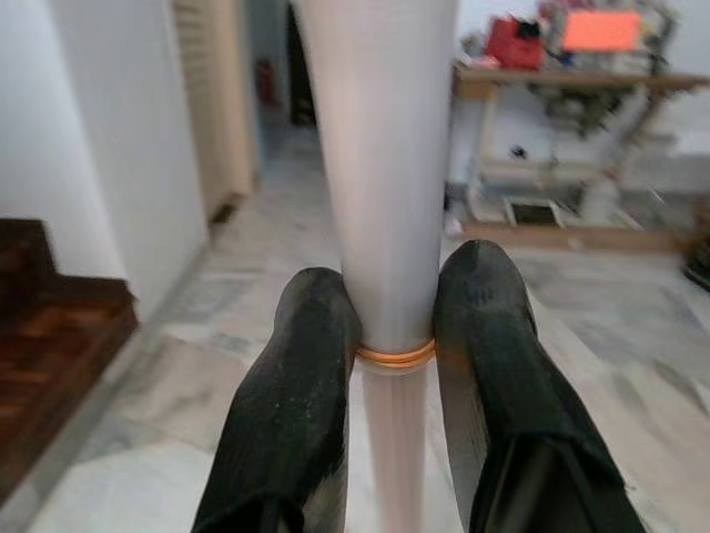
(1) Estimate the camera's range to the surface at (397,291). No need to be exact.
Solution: Measured from the camera, the surface at (397,291) is 9 cm away.
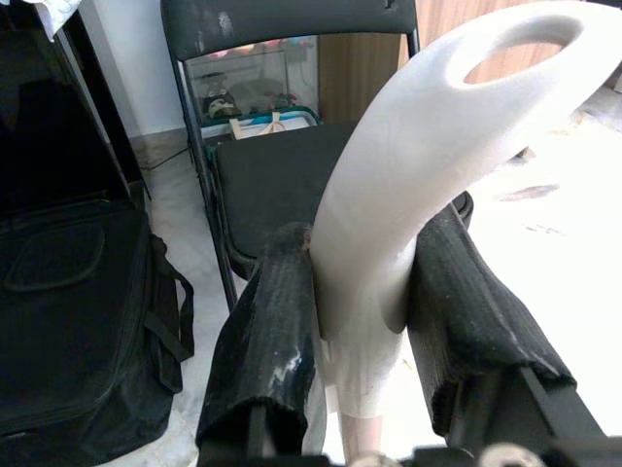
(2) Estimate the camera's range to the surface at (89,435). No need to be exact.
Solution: Measured from the camera, the surface at (89,435) is 64 cm away.
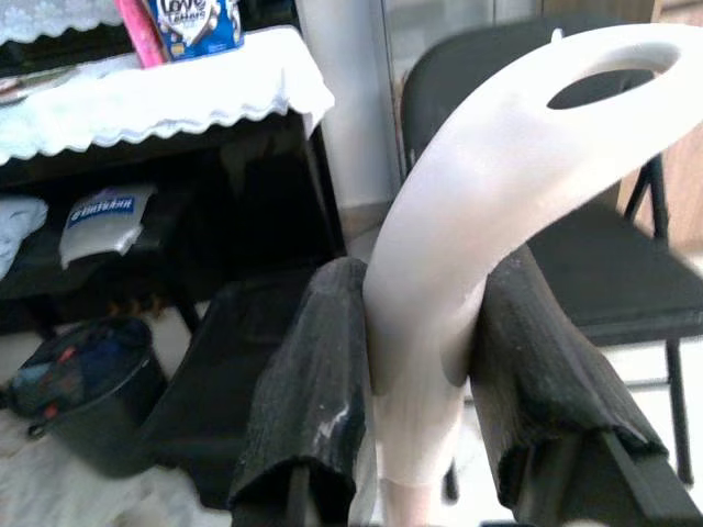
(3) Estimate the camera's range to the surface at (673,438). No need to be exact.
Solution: Measured from the camera, the surface at (673,438) is 82 cm away.
